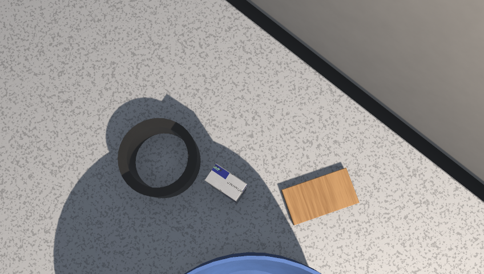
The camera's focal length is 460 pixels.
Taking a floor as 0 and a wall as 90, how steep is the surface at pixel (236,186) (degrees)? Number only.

0

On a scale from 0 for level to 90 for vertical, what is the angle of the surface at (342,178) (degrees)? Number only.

0

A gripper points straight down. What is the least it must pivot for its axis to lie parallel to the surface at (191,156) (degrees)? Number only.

90

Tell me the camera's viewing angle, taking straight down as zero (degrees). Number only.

9

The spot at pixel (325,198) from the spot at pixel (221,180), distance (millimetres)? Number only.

179

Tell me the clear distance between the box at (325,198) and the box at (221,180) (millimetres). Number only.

46

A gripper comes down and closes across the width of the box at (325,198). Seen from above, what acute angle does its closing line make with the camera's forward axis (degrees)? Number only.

19

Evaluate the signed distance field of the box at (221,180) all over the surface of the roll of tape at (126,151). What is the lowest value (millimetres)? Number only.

25

